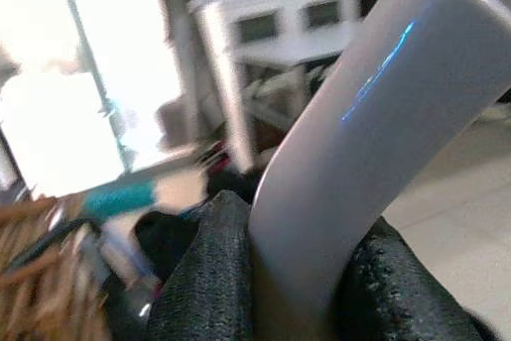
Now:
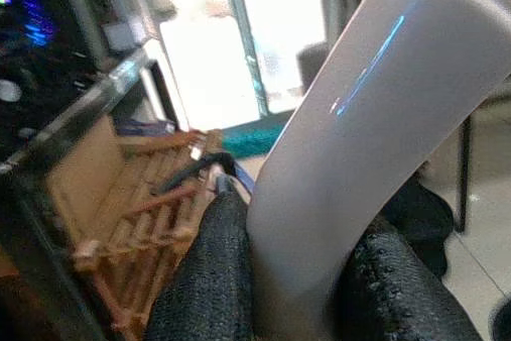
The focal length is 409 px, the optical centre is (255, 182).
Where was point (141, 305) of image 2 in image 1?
out of view
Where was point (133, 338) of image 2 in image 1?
out of view
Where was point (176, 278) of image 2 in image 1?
on the gripper
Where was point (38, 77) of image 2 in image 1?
out of view
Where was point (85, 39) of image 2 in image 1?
out of view
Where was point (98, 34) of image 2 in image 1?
out of view
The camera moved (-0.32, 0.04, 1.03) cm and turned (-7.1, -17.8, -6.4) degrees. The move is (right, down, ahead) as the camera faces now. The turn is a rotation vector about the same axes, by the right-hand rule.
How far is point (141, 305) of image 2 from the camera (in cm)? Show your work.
In image 1: out of view, so can't triangulate
Depth: about 93.5 cm
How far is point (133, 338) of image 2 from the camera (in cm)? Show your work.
In image 1: out of view, so can't triangulate
Depth: about 91.7 cm
